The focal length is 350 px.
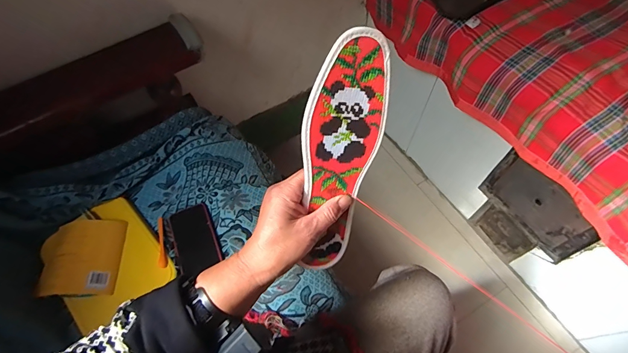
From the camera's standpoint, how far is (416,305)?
53.0cm

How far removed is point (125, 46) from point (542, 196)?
0.999m

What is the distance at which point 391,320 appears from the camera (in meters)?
0.512

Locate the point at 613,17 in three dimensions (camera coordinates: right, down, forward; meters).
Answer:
(0.672, -0.357, 0.806)

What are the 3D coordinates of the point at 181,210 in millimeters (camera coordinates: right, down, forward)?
(-273, 70, 713)

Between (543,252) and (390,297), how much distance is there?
629mm

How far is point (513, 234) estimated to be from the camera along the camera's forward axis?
1.002 metres

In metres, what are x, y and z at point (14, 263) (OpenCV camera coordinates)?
(-0.532, 0.155, 0.605)

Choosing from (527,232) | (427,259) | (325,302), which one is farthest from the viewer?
(427,259)

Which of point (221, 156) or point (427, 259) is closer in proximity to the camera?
point (221, 156)

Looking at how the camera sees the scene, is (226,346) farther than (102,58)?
No

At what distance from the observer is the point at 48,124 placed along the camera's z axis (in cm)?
66.1

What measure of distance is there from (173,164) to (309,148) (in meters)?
0.555

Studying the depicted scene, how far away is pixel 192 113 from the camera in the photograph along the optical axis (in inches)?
31.62

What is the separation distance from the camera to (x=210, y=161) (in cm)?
75.1

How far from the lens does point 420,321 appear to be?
0.521 m

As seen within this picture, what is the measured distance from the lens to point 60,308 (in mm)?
617

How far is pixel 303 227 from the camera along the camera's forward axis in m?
0.318

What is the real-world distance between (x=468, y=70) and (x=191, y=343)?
29.70 inches

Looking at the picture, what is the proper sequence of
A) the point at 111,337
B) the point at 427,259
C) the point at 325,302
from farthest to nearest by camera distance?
the point at 427,259 → the point at 325,302 → the point at 111,337

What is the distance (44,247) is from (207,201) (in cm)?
31.8

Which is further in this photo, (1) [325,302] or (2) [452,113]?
(2) [452,113]

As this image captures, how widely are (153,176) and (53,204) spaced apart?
0.611ft
